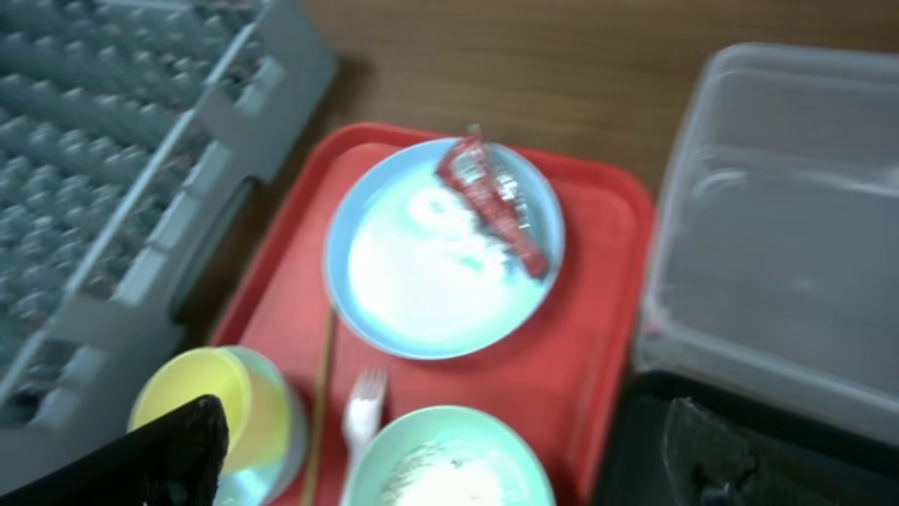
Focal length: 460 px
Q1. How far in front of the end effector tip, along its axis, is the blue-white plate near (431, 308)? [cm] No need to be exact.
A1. 23

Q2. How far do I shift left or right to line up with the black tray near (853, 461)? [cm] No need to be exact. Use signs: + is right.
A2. 23

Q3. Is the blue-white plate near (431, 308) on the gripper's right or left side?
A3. left

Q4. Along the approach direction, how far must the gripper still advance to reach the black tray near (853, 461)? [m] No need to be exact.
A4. 0.11

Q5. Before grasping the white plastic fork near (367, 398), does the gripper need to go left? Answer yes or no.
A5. Yes

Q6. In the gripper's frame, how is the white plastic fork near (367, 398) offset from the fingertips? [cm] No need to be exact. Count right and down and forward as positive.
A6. [-6, 16, 18]

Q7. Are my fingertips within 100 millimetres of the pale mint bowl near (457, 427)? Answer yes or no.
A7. No

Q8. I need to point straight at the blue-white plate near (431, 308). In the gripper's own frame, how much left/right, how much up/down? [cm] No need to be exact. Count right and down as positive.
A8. [-1, 11]

